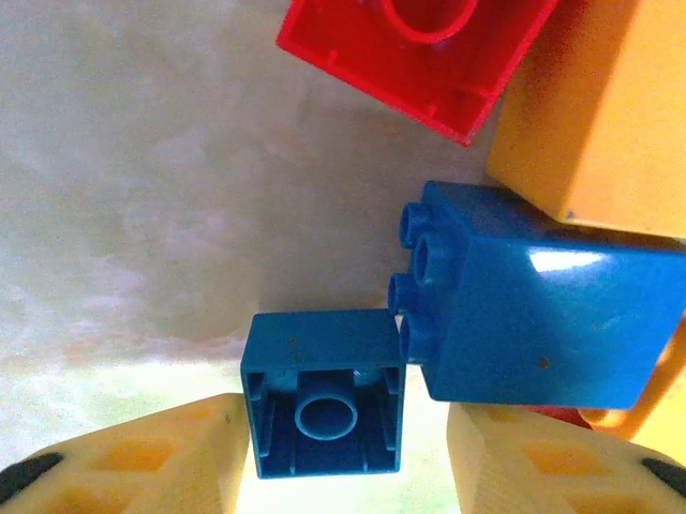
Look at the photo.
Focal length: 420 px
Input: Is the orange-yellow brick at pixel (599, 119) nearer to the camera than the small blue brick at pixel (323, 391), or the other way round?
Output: Looks like the orange-yellow brick.
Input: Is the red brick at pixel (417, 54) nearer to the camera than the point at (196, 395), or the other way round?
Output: Looks like the red brick at pixel (417, 54).
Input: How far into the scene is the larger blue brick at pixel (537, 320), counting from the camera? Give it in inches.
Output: The larger blue brick at pixel (537, 320) sits about 2.7 in away.
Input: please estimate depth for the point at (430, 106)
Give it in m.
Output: That's 0.062 m.
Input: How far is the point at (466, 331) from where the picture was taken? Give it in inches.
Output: Close to 2.7 in.
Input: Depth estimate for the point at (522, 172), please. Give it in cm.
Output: It's 7.2 cm away.
